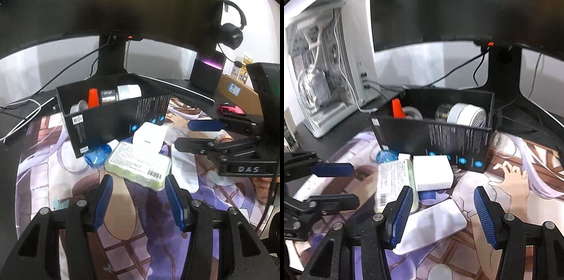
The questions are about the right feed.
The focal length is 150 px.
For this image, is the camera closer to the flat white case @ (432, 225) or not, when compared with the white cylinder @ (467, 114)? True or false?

True

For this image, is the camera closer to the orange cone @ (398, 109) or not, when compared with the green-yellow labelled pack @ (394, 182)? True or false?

False

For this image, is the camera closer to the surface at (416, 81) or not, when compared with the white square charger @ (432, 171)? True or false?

False

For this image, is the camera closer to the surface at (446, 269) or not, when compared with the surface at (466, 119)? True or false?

True

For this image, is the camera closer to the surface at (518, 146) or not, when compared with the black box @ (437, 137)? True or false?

False

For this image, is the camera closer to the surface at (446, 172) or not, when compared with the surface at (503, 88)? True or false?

True

